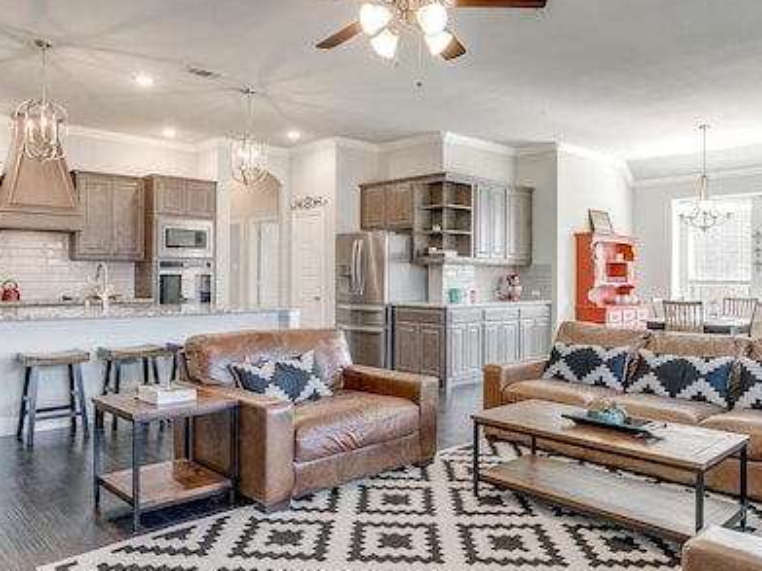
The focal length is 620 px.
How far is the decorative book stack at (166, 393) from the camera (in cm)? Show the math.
Edge pixels: (136, 397), (197, 392)
True span ~ 31.6 cm
Apparent span = sqrt((197 - 136)**2 + (397 - 392)**2) = 61 px
Distance from the camera = focal length * true span / apparent span = 620 * 31.6 / 61 = 321.2 cm
